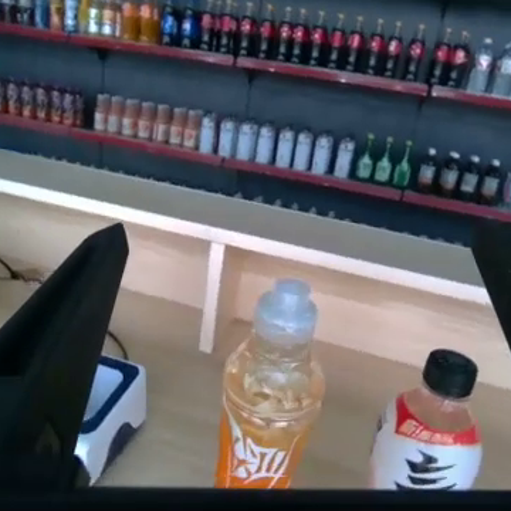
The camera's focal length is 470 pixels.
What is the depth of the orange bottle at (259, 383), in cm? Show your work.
True span ≈ 6.4 cm
Opposite edges: (224, 381), (324, 388)
Span in pixels = √((324 − 224)² + (388 − 381)²) = 100 px
Depth = focal length × true span ÷ span in pixels = 470 × 6.4 ÷ 100 = 30.1 cm
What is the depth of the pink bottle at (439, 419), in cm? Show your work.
True span ≈ 5.3 cm
Opposite edges: (381, 419), (474, 419)
Span in pixels = 474 − 381 = 93 px
Depth = focal length × true span ÷ span in pixels = 470 × 5.3 ÷ 93 = 26.8 cm
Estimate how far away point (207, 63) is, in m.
2.150
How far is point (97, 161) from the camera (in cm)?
239.6
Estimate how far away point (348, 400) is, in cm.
55.1
